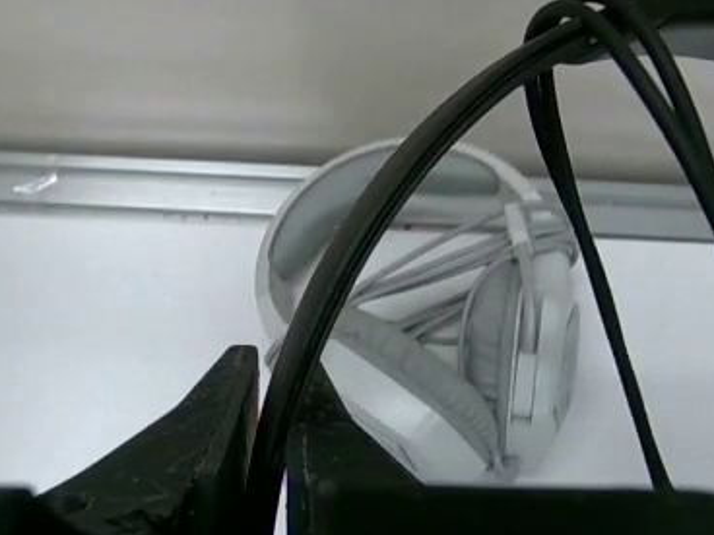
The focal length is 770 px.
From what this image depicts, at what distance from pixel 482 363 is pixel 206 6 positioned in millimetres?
232

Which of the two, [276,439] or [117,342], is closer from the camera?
[276,439]

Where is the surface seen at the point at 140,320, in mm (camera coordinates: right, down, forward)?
(-134, 33, 464)

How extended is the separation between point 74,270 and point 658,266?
1.216 ft

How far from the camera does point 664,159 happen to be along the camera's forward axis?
0.513m

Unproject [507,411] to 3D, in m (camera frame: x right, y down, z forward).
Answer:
(0.072, 0.070, 0.371)

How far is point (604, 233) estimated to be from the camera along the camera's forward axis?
0.505 metres

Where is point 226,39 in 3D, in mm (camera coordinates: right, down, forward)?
(-73, -127, 422)

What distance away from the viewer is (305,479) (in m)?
0.082

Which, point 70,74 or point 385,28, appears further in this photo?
point 70,74

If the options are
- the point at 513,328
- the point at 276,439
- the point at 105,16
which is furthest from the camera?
the point at 105,16

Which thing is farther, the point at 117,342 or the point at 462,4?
the point at 117,342

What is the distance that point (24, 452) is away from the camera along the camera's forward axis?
1.404 ft

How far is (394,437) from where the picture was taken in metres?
0.353

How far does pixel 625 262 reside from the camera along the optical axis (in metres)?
0.494

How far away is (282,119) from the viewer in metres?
0.489

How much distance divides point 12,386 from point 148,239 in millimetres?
124

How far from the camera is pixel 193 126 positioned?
50.2 centimetres

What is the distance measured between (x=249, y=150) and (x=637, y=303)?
0.271m

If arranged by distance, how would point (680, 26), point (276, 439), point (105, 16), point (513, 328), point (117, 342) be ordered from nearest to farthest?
point (276, 439) < point (680, 26) < point (513, 328) < point (105, 16) < point (117, 342)

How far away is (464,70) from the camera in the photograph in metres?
0.437

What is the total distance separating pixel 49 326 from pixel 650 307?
1.222ft

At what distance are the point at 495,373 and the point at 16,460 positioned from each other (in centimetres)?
27.6
